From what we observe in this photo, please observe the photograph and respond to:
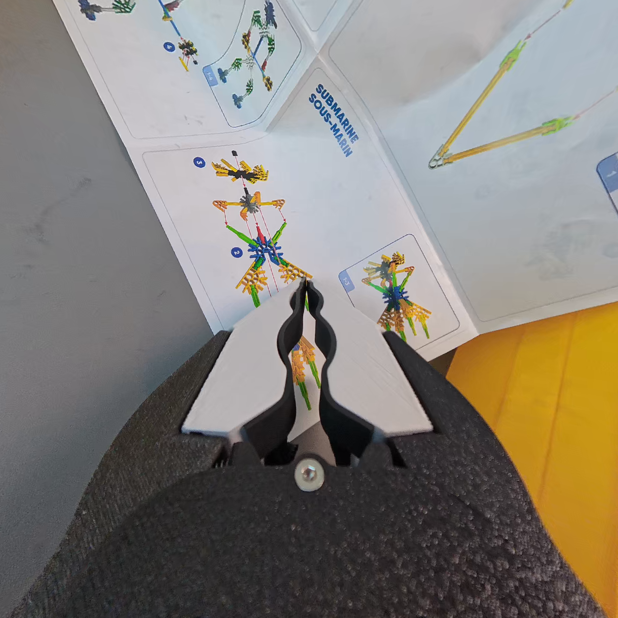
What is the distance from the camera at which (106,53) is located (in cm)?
15.5

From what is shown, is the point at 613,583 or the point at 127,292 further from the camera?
the point at 127,292

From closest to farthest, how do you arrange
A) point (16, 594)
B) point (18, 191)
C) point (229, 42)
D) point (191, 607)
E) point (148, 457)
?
point (191, 607)
point (148, 457)
point (16, 594)
point (18, 191)
point (229, 42)

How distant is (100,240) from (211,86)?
0.422 feet

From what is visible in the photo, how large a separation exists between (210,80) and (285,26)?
6.6 cm

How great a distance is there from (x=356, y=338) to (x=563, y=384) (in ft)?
0.340

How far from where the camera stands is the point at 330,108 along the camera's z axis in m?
0.154

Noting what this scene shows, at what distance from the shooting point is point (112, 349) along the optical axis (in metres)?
0.127

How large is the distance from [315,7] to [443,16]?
59mm

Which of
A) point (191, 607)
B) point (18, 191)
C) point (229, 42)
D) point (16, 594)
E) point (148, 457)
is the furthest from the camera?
point (229, 42)

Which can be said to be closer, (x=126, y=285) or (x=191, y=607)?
(x=191, y=607)

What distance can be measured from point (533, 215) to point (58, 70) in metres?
0.262

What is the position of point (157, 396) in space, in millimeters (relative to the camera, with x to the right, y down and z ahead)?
(-42, 24, 71)

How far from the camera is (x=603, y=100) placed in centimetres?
10.2

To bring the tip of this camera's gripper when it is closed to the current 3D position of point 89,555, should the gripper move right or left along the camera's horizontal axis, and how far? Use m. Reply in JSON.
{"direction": "left", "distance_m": 0.038}

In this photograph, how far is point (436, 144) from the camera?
0.450 feet

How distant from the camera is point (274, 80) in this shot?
159mm

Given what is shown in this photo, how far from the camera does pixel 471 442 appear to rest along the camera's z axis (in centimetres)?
6.2

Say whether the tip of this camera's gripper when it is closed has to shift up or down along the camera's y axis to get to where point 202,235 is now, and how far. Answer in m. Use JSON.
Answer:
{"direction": "up", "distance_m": 0.030}

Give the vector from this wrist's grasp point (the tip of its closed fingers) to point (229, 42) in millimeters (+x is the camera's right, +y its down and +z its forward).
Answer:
(-51, -157, 14)

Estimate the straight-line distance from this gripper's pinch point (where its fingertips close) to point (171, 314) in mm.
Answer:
78

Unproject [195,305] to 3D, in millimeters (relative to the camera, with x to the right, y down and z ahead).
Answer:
(-64, -2, 145)

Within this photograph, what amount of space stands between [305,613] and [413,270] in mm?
150

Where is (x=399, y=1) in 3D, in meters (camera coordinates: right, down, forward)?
(0.040, -0.135, 0.114)

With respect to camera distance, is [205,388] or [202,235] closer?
[205,388]

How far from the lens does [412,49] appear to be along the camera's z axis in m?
0.123

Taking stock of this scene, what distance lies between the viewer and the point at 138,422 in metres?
0.065
